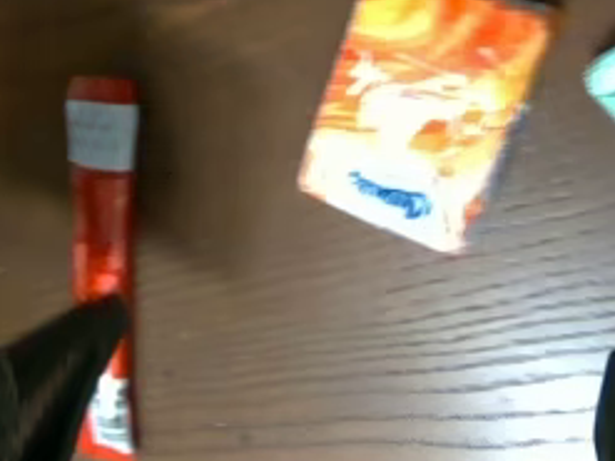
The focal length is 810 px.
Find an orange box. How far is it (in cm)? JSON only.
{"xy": [424, 98], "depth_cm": 22.3}
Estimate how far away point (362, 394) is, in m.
0.28
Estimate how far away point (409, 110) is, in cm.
22.5
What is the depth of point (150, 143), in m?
0.30
